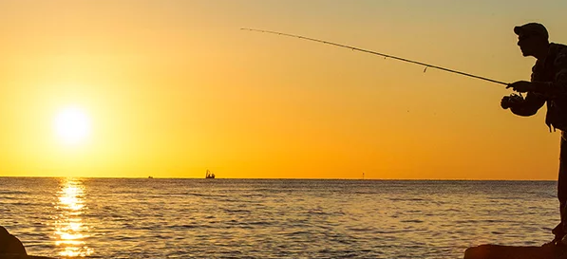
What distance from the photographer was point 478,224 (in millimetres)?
48579

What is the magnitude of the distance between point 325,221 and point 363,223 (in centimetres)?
280

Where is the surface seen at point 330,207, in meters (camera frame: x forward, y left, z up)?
(76.13, -4.25, -6.97)

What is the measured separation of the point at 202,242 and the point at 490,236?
42.5ft

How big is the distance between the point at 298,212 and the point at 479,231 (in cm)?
2524

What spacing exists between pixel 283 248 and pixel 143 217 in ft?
84.7

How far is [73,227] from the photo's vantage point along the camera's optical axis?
4655 centimetres

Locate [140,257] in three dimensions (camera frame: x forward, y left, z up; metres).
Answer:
(29.49, 4.98, -4.45)

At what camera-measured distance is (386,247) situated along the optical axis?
32643 mm

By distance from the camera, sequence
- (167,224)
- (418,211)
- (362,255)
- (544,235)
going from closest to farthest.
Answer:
(362,255), (544,235), (167,224), (418,211)

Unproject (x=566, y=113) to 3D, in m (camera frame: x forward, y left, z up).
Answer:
(8.87, -2.95, 0.17)

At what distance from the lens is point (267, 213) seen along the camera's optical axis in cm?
6137

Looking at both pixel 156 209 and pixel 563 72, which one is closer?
pixel 563 72

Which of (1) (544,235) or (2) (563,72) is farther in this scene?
(1) (544,235)

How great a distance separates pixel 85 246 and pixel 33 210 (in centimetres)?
3669

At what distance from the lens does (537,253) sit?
8615 mm

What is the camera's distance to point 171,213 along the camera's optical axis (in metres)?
62.3

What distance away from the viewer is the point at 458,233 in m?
40.6

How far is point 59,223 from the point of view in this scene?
50.2 meters

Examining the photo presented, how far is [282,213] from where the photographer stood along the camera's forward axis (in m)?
62.3

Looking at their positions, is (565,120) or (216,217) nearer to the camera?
(565,120)

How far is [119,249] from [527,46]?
1010 inches

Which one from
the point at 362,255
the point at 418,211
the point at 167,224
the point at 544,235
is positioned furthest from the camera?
the point at 418,211
